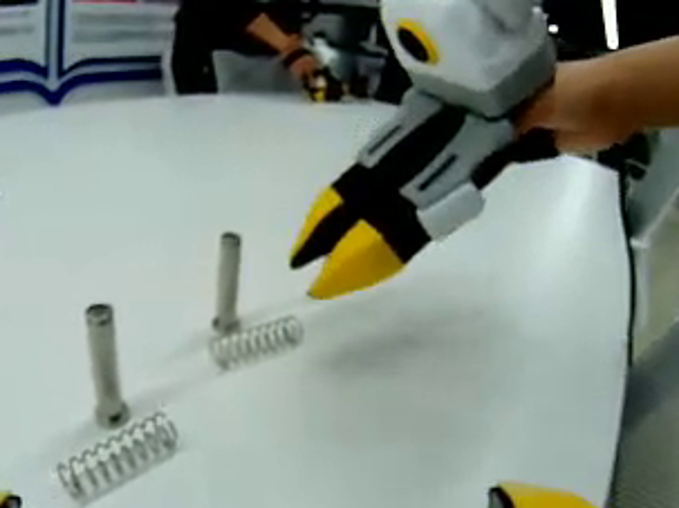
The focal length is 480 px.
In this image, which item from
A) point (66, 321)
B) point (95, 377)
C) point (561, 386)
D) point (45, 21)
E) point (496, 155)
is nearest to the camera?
point (95, 377)

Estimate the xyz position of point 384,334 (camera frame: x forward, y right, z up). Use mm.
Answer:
(298, 29, -51)

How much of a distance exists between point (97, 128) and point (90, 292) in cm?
60.4

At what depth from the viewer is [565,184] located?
3.051ft

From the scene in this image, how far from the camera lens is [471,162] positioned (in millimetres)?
220

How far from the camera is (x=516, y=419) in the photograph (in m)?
0.240

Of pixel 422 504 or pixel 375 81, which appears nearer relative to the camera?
pixel 422 504

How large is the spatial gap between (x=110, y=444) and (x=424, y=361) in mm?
183

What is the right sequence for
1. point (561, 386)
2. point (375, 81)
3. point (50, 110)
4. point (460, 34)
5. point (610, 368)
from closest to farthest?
1. point (460, 34)
2. point (561, 386)
3. point (610, 368)
4. point (50, 110)
5. point (375, 81)

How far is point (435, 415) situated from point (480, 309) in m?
0.135

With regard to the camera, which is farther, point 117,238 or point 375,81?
point 375,81

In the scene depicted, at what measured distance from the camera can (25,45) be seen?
169.2 centimetres

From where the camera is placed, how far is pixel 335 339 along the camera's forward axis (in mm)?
284

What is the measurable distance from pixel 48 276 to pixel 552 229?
0.582 metres

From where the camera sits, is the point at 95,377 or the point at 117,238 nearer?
the point at 95,377

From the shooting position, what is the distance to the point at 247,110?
1.105 meters

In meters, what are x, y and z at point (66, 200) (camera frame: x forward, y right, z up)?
(0.416, -0.270, 0.057)

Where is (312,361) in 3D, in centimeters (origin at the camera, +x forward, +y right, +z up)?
(25.8, -1.4, -5.9)

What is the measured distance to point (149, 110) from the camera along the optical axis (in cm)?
96.9

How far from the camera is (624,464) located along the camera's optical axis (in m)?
0.254

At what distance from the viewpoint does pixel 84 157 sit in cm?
56.8

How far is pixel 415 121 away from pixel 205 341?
6.79 inches

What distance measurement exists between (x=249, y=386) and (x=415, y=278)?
189 mm
